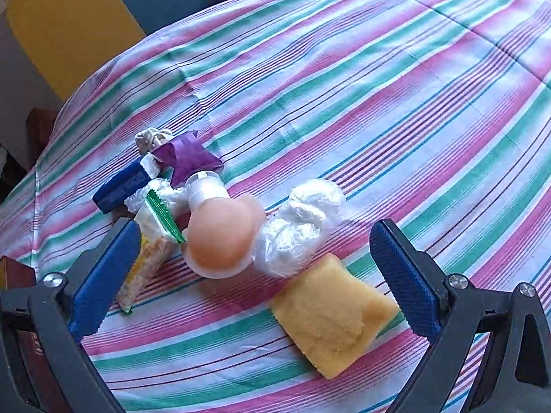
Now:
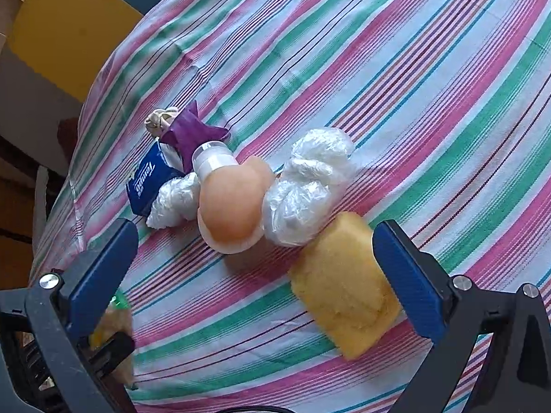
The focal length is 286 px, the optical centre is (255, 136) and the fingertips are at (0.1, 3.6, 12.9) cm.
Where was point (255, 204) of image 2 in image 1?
[246, 236]
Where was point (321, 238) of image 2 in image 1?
[306, 274]
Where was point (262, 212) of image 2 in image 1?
[253, 244]
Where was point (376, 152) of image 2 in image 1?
[359, 208]
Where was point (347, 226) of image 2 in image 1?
[335, 265]
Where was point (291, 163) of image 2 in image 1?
[289, 205]
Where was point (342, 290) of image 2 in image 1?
[324, 318]
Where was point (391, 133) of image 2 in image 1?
[375, 194]
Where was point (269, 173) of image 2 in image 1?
[260, 210]
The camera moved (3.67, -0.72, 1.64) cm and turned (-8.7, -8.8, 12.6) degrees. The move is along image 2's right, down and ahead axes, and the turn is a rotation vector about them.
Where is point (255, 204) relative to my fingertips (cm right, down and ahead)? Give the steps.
In image 1: (246, 236)
Lens distortion: small
Corrected for the turn = (246, 236) rotated by (8.7, 8.8, -12.6) degrees = (306, 185)
Parallax in x = 306 − 255 = 51 px
Pixels from centre = 306 − 255 = 51 px
Depth = (focal length × move right − pixels from centre × move ahead) / parallax = (286 × 3.67 − 51 × 1.64) / 51 = (1049.62 − 83.64) / 51 = 965.98 / 51 = 18.9 cm
Right of the camera = (x − centre x) × depth / focal length = (255 − 255) × 18.9 / 286 = 0.0 cm
Down from the camera = (y − centre y) × depth / focal length = (204 − 136) × 18.9 / 286 = 4.5 cm
Offset = (right, down, depth) − fingertips = (0.0, 4.5, 18.9) − (0.1, 3.6, 12.9) = (-0.1, 0.9, 6.0) cm
Between the fingers? no
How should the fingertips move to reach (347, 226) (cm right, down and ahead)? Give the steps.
In image 1: (335, 265)
Lens distortion: too large to triangulate
Estimated depth ≈ 13.9 cm
Right of the camera ≈ 4.9 cm
Down from the camera ≈ 4.7 cm
Offset = (right, down, depth) − fingertips = (4.9, 4.7, 13.9) − (0.1, 3.6, 12.9) = (4.8, 1.1, 1.0) cm
Between the fingers? maybe
